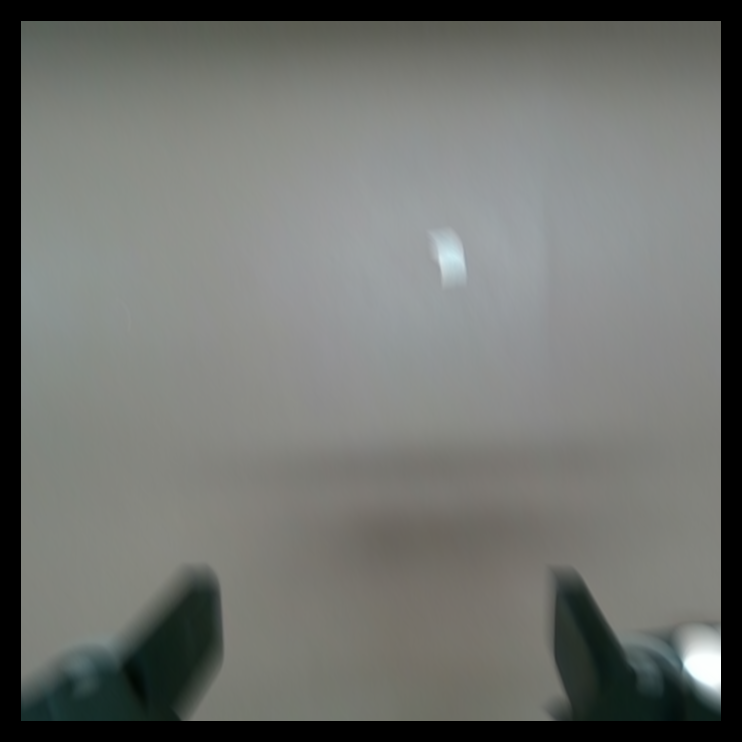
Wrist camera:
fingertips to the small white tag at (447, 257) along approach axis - 39.1 cm.
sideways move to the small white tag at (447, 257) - Right: 3.4 cm.
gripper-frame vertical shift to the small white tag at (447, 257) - Up: 14.3 cm.
